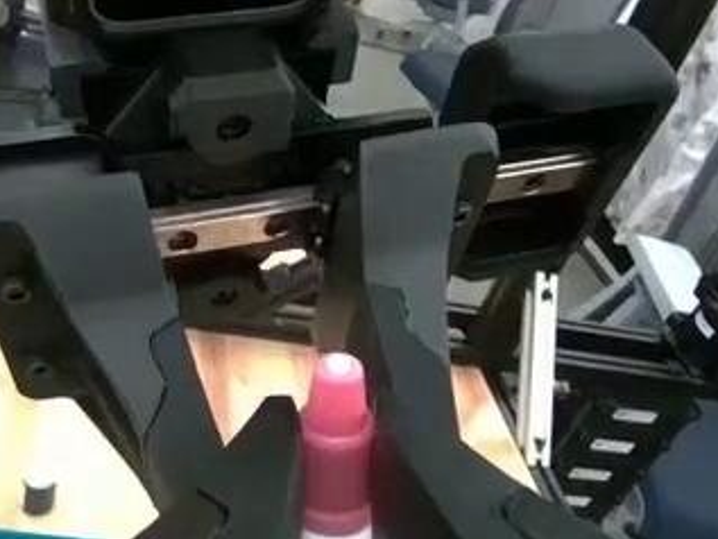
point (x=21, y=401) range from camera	46.0 cm
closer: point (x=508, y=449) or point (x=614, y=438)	Point (x=508, y=449)
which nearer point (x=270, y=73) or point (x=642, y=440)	Point (x=270, y=73)
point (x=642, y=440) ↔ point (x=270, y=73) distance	70.0 cm
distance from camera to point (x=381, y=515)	9.4 cm
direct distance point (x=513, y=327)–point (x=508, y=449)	11.6 cm
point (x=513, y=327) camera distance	65.7 cm
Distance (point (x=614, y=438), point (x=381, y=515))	69.4 cm
